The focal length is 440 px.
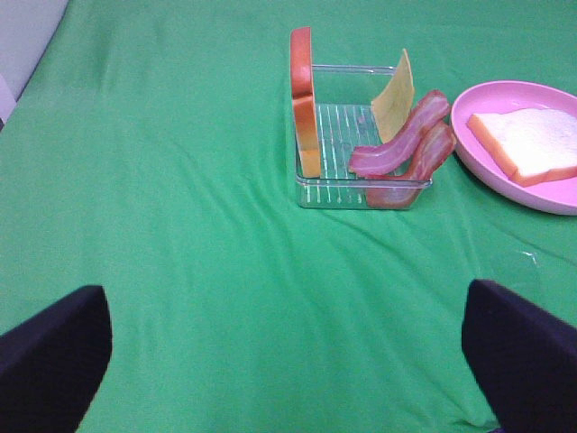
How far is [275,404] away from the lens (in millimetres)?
338

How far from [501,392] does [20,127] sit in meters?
0.556

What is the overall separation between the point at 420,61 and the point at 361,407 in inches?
19.27

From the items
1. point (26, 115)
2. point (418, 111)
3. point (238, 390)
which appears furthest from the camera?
point (26, 115)

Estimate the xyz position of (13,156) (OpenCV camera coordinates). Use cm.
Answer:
(-29.4, -4.3, 48.5)

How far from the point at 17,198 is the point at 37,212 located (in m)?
0.029

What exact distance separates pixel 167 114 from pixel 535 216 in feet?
1.417

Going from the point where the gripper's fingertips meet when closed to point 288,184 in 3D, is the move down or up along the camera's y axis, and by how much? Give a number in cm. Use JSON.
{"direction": "up", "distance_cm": 4.5}

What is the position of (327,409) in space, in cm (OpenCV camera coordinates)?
(3.1, 16.1, 33.8)

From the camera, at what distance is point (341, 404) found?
1.118 ft

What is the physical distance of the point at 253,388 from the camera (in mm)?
345

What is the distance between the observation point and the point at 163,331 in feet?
1.214

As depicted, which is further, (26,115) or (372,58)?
(372,58)

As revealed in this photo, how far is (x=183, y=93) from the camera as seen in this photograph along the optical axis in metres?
0.572

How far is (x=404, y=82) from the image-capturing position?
0.506m

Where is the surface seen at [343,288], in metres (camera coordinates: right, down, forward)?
(0.051, 0.083, 0.404)

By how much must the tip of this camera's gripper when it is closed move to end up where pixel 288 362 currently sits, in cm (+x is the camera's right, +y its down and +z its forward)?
(0.2, 10.1, 23.9)

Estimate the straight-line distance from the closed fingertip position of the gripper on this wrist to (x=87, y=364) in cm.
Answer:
5.0

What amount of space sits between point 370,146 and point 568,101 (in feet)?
0.881

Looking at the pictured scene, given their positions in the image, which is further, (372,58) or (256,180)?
(372,58)

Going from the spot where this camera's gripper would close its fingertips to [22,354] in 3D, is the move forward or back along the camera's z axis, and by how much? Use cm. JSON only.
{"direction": "back", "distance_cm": 3.8}

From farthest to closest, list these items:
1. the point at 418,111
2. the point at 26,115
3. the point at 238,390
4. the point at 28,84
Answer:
the point at 28,84 > the point at 26,115 > the point at 418,111 > the point at 238,390

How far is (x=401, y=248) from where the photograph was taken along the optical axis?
43.6 cm

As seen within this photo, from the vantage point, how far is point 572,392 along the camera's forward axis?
8.0 cm

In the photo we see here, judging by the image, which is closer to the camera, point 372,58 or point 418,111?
point 418,111

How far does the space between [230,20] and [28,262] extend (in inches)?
18.33

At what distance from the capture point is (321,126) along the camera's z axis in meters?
0.546
